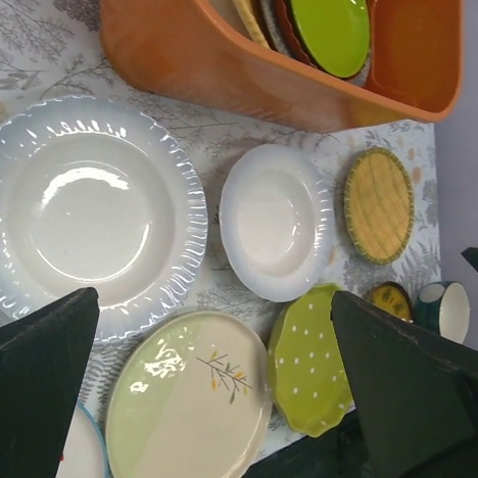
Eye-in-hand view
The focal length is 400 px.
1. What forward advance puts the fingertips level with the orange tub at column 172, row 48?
The fingertips would come level with the orange tub at column 172, row 48 after a forward move of 225 millimetres.
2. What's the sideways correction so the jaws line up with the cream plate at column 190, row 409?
The left/right gap between the gripper fingers and the cream plate at column 190, row 409 measures 28 millimetres to the left.
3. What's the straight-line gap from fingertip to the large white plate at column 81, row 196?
The straight-line distance between the gripper tips and the large white plate at column 81, row 196 is 246 millimetres.
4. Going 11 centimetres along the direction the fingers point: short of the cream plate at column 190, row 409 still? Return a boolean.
False
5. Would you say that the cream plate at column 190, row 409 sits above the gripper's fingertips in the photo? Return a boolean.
False.
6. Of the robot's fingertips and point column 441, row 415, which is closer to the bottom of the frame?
Point column 441, row 415 is closer to the bottom edge than the robot's fingertips.
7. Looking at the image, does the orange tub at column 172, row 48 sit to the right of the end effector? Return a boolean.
False
